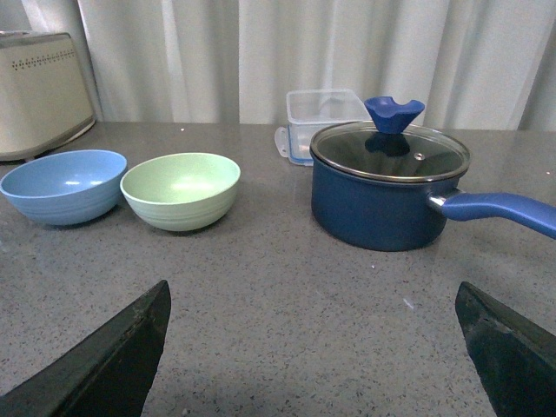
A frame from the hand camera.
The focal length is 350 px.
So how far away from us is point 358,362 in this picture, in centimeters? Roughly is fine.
Measured from the camera, point 358,362 is 25 centimeters away.

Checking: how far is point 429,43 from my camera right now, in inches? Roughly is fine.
The z-distance from the camera to point 429,43 is 25 inches.

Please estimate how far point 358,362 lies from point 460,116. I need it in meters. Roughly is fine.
The actual distance between point 358,362 and point 460,116 is close to 0.66 meters.

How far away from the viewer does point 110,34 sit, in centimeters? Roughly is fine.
The distance from the camera to point 110,34 is 66 centimeters.

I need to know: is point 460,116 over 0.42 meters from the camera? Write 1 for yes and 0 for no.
1

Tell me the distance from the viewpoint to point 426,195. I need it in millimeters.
The distance between the lens and point 426,195 is 321 millimeters.

